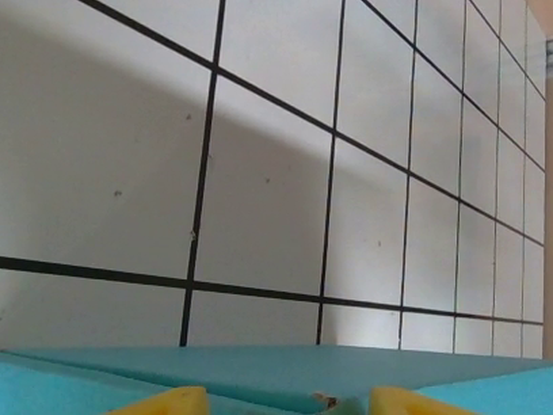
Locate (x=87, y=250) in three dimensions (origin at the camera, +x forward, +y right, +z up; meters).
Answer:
(0.196, -0.069, -0.016)

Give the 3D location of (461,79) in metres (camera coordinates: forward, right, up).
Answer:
(0.490, 0.169, 0.117)

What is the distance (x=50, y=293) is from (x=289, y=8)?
0.20m

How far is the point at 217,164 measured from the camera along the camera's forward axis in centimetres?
24.9

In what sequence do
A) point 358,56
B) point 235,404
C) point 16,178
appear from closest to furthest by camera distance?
point 235,404 < point 16,178 < point 358,56

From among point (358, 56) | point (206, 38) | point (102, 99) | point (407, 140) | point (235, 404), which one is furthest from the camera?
point (407, 140)

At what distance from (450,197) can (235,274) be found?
0.882 ft

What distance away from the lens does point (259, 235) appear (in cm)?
26.9

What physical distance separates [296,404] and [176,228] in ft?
0.47

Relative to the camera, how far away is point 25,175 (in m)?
0.18

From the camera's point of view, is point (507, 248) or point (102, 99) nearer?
point (102, 99)

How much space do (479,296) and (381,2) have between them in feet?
0.94

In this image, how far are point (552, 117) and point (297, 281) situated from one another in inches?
24.61

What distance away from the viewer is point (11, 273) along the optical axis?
0.17 m

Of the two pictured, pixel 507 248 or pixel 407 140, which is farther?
pixel 507 248

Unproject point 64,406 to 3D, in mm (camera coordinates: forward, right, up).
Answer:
(136, -55, -51)

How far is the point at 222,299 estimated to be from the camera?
24.7 centimetres

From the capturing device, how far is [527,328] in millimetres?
624

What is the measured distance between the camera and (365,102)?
356 mm

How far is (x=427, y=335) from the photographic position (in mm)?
414

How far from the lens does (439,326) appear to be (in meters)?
0.43

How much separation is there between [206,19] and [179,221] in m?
0.10

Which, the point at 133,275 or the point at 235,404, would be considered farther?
the point at 133,275
